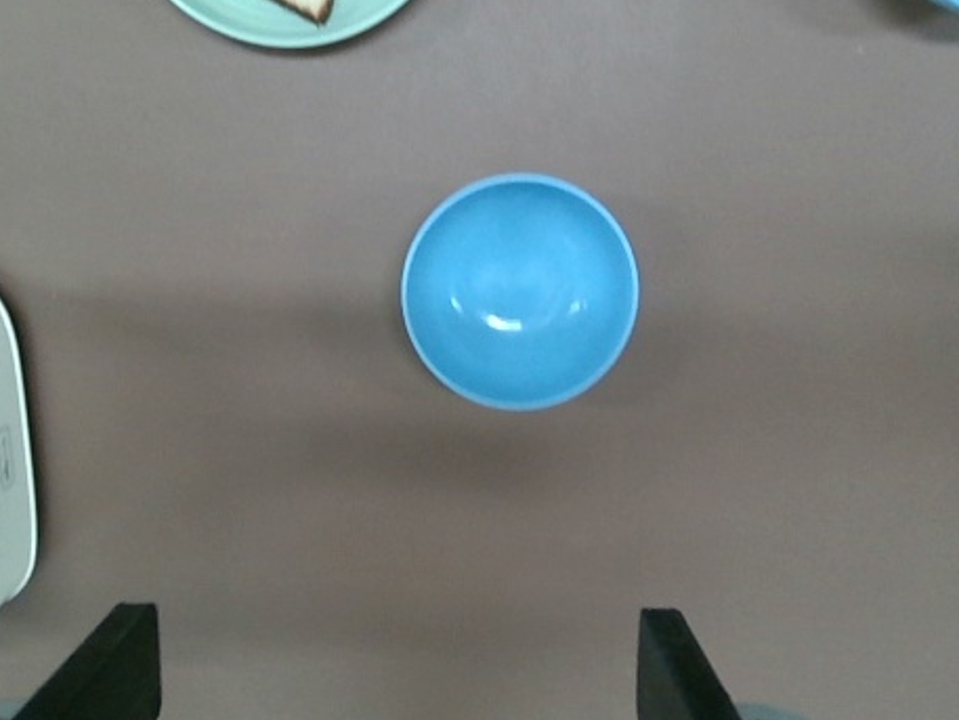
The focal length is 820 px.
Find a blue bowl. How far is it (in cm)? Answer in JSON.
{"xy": [519, 286], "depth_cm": 50.4}
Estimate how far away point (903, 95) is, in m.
0.493
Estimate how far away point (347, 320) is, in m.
0.519
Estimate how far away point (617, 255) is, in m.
0.469
